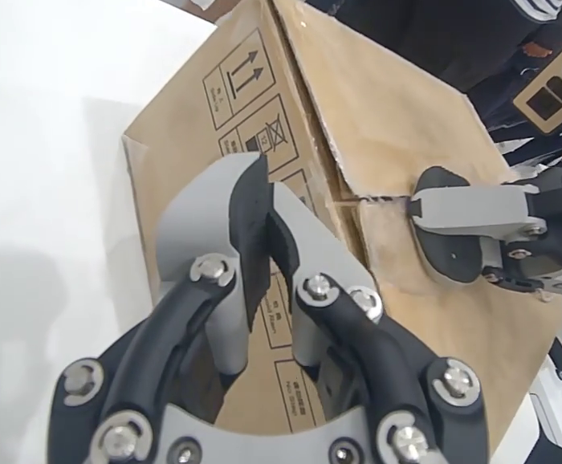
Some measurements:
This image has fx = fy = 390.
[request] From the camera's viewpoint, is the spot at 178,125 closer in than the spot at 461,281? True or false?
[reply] False
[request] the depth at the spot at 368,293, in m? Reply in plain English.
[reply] 0.090 m from the camera.
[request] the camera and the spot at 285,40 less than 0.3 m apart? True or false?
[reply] True
